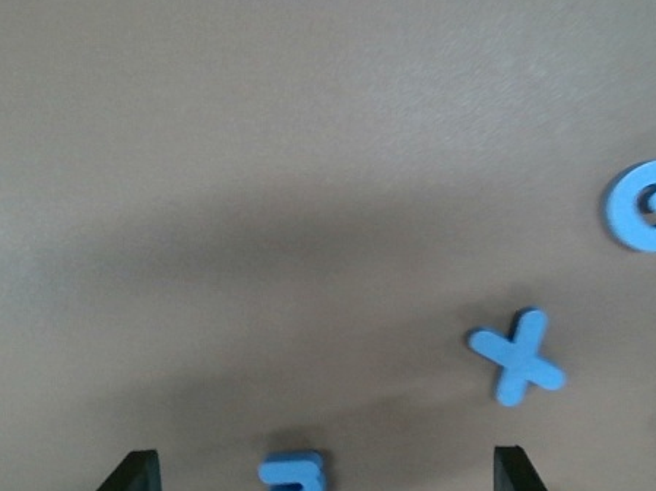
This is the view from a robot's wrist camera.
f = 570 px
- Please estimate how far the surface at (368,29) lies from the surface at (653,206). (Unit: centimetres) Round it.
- 12 cm
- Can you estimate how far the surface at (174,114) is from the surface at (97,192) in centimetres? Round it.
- 4 cm
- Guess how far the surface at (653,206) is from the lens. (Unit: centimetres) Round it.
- 19 cm
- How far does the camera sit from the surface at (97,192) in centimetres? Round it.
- 22 cm
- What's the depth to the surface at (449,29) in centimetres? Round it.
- 20 cm
